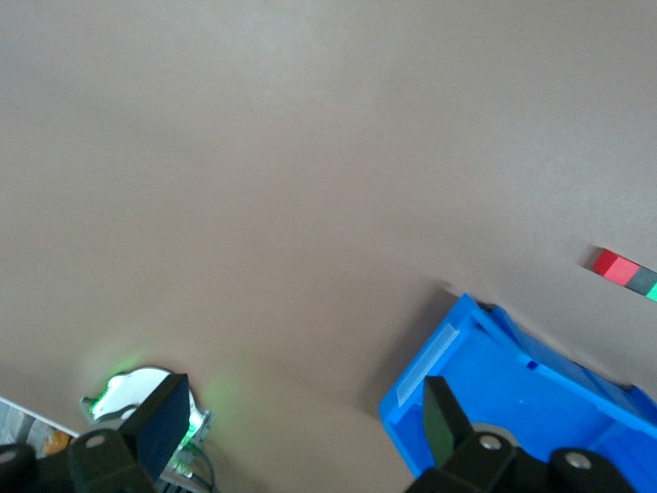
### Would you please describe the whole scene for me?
The camera looks onto a mostly bare, greyish-beige surface, with two dark gripper fingers reaching in from the bottom edge. A blue plastic bin sits at the lower right, and a short row of red, dark and green blocks is at the right edge. At the lower left there is a white device with a green glow and some cables, next to a partly visible container.

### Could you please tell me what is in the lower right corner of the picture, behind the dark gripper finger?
It is a blue plastic bin.

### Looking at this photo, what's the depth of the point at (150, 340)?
0.725m

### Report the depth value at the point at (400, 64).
0.540m

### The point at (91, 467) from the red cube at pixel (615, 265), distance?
0.661m

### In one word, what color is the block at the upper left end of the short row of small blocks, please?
Red.

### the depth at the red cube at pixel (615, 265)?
0.564m

